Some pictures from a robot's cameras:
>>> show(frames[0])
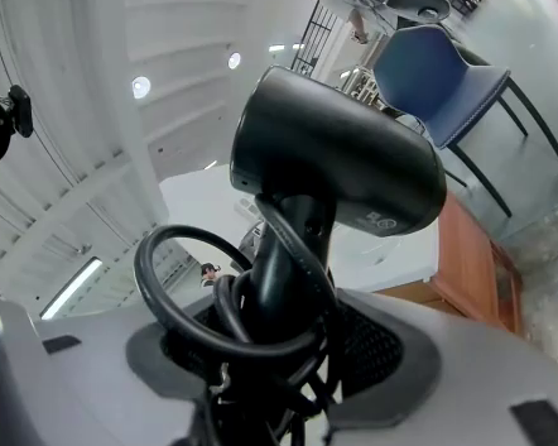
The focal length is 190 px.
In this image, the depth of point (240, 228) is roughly three hundred eighty-two centimetres.
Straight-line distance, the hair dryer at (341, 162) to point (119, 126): two hundred seven centimetres.
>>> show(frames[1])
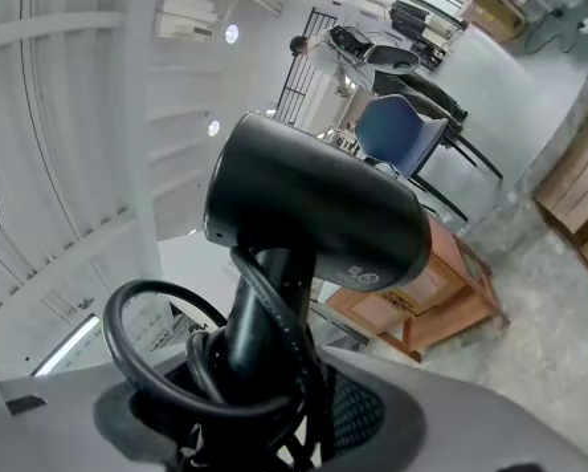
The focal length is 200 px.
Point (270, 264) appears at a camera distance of eleven centimetres.
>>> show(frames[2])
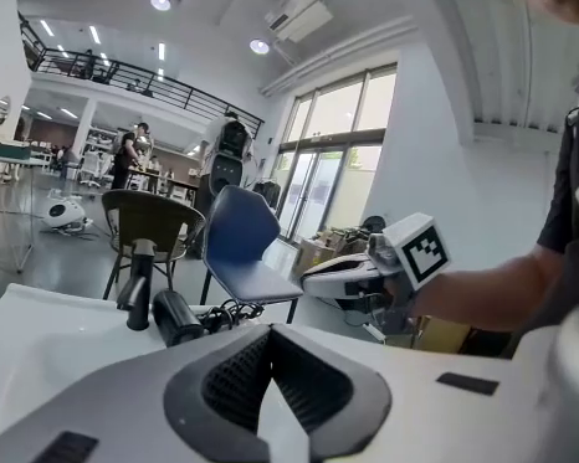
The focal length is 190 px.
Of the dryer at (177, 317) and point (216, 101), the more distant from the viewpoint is point (216, 101).
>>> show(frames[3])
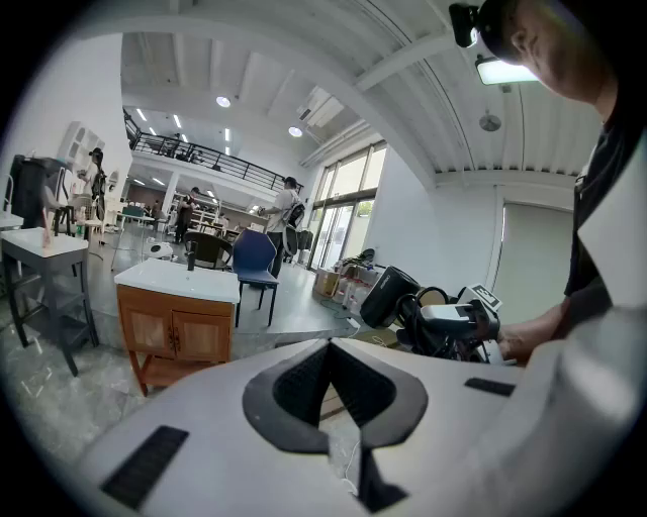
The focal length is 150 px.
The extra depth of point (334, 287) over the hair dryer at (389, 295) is two hundred sixty-three centimetres.
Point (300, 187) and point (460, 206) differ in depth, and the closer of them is point (460, 206).
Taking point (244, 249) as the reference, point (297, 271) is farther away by three hundred thirty-four centimetres.
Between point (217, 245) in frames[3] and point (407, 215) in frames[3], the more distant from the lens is point (407, 215) in frames[3].
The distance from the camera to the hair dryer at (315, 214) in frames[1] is eleven centimetres.
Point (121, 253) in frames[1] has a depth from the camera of two hundred five centimetres.
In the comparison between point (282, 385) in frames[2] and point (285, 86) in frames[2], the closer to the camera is point (282, 385) in frames[2].
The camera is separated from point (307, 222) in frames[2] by four hundred thirteen centimetres.
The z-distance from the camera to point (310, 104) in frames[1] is five hundred thirty-seven centimetres.
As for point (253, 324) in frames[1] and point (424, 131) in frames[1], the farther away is point (424, 131) in frames[1].
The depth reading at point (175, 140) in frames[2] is four hundred seventy-two centimetres.
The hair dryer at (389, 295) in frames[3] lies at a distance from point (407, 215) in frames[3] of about two hundred sixty-five centimetres.
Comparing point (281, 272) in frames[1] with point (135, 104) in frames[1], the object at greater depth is point (135, 104) in frames[1].
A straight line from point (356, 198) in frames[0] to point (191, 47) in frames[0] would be five hundred seventy-four centimetres long.
